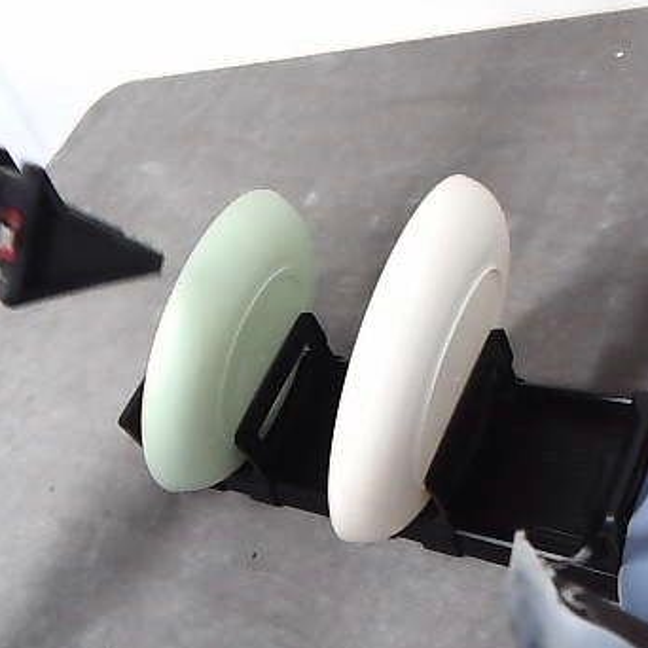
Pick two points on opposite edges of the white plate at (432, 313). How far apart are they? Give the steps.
True size ~ 18.2 cm
Edges: (343, 538), (484, 189)
Size in the image = sqrt((484 - 343)**2 + (538 - 189)**2) = 376 px
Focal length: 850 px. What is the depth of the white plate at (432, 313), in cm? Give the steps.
Depth = focal length * true size / size in the image = 850 * 18.2 / 376 = 41.1 cm
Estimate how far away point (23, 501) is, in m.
0.72
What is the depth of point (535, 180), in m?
0.64
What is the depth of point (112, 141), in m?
1.02
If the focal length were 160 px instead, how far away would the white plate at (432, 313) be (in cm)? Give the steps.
Depth = focal length * true size / size in the image = 160 * 18.2 / 376 = 7.7 cm
